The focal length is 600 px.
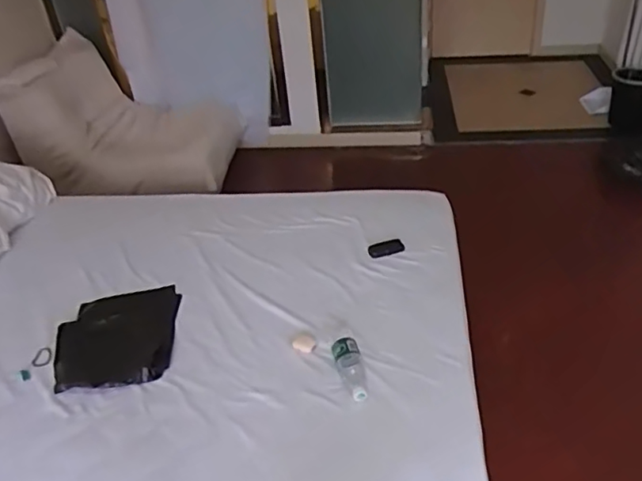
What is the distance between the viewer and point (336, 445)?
1311 millimetres

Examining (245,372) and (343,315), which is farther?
(343,315)

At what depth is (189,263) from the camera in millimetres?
2027

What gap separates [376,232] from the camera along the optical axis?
1914mm

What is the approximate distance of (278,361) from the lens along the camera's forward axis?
151.6 centimetres

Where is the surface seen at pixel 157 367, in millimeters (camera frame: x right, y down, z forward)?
(-410, 325, 1543)

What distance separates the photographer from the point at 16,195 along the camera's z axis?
2346 mm

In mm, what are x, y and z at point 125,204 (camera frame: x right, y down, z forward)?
(-764, -138, 2425)

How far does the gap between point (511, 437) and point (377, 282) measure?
0.587 meters

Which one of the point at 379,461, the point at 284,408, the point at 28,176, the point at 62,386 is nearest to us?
the point at 379,461

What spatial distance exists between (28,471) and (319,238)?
40.09 inches

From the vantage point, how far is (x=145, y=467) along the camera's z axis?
130.9cm

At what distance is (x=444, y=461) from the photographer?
1222 millimetres

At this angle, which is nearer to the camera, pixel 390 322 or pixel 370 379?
pixel 370 379

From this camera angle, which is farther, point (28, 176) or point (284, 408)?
point (28, 176)

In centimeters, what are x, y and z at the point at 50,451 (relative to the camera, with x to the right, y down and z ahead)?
(-61.6, 48.5, 140.5)

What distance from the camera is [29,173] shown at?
242.0cm

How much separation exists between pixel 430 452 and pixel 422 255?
706 mm

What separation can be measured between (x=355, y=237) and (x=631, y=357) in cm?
135.9

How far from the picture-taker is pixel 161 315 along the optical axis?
1.747m

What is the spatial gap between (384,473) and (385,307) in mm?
558

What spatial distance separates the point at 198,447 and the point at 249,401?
15.9cm

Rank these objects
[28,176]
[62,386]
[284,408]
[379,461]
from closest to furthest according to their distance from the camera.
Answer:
[379,461] → [284,408] → [62,386] → [28,176]
